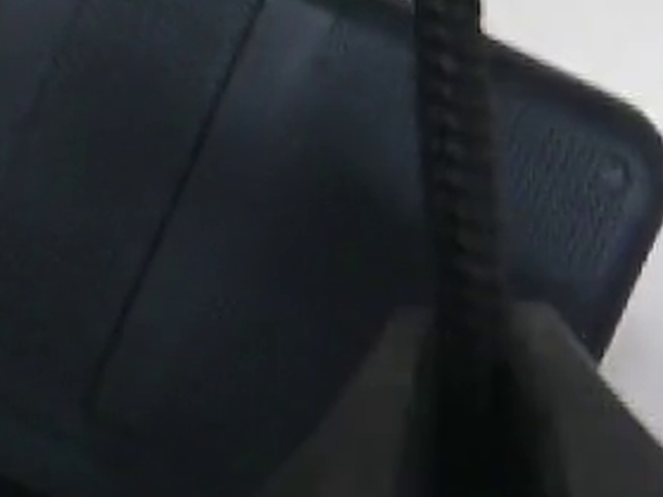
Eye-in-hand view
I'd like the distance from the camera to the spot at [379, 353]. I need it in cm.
10 centimeters

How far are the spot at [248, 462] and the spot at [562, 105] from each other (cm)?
8 centimeters

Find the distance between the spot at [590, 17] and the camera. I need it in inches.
10 inches

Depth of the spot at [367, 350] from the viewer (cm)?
19 centimeters

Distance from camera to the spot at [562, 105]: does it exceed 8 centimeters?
yes

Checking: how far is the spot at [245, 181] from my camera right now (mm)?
188 millimeters

